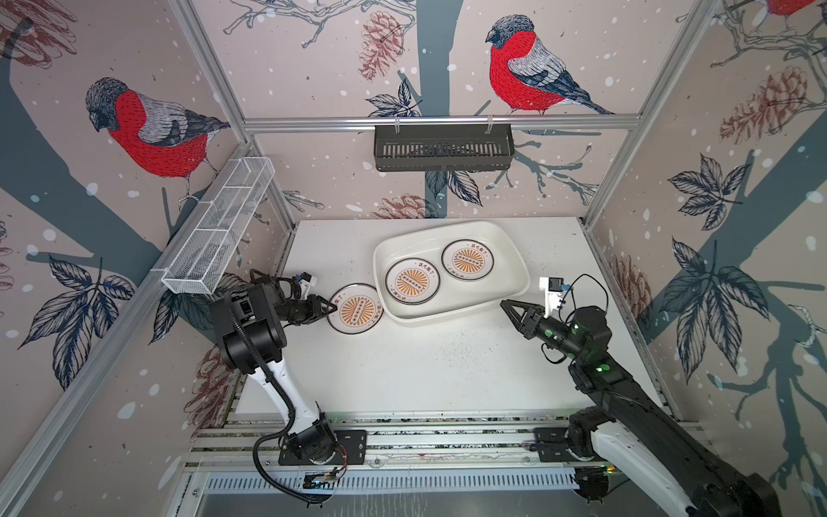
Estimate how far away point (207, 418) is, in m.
0.808
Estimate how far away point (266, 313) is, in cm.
55.1
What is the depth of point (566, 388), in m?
0.830
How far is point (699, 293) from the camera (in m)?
0.754
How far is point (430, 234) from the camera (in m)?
1.078
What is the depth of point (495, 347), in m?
0.910
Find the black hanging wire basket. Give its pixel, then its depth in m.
(397, 147), 0.954 m
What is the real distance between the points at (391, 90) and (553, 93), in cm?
46.9
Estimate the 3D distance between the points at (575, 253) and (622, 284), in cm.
17.8
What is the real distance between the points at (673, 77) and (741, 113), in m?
0.258
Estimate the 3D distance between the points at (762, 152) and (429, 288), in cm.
82.1
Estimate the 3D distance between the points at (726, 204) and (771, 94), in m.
0.212
